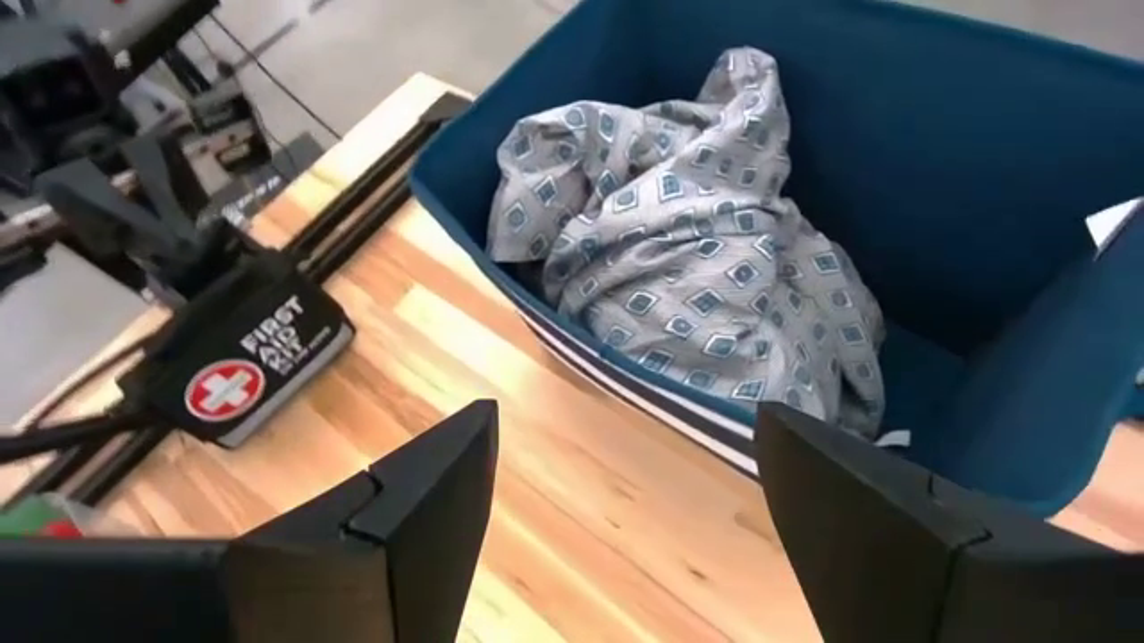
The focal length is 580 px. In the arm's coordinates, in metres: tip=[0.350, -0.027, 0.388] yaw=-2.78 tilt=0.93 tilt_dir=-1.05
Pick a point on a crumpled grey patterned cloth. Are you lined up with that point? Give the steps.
Crumpled grey patterned cloth: pixel (696, 250)
Spot straight below the gripper: (691, 618)
Offset right in the image ≈ 0.029 m
Offset up in the image ≈ 0.192 m
Image right, in the arm's axes = (cos(yaw), sin(yaw)) = (cos(-2.78), sin(-2.78)) = (-0.935, -0.354)
Image up, in the arm's axes = (-sin(yaw), cos(yaw)) = (0.354, -0.935)
Move = offset right * image right + offset up * image up = 0.029 * (-0.935, -0.354) + 0.192 * (0.354, -0.935) = (0.041, -0.190) m
Target = tip + move = (0.350, -0.027) + (0.041, -0.190) = (0.391, -0.217) m
Distance to move = sqrt(0.041^2 + (-0.190)^2) = 0.194 m
Lined up (within 0.02 m)? 0.194 >= 0.02, so no
